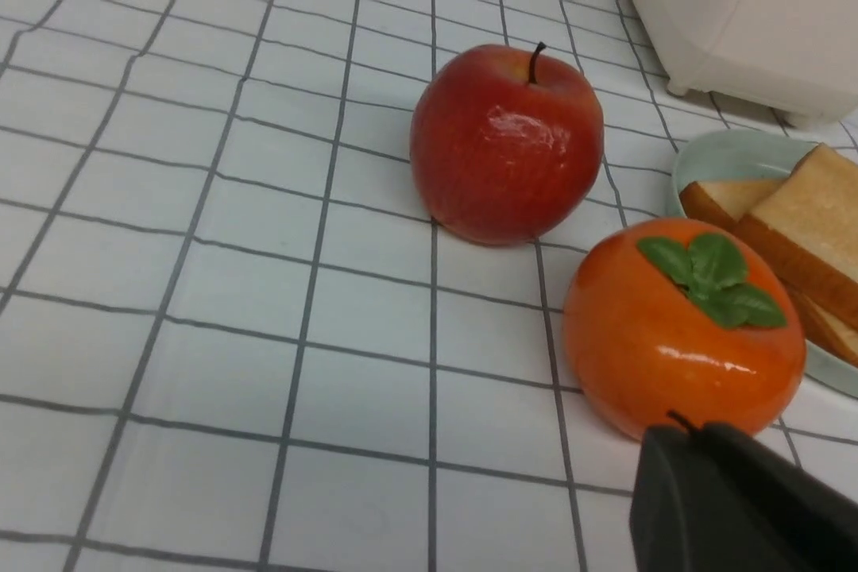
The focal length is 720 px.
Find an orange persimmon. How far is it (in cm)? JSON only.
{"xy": [682, 324], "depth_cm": 22.0}
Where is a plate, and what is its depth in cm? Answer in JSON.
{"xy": [739, 153], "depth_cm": 40.7}
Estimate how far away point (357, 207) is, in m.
0.30
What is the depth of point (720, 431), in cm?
11.1
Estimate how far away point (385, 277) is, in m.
0.28
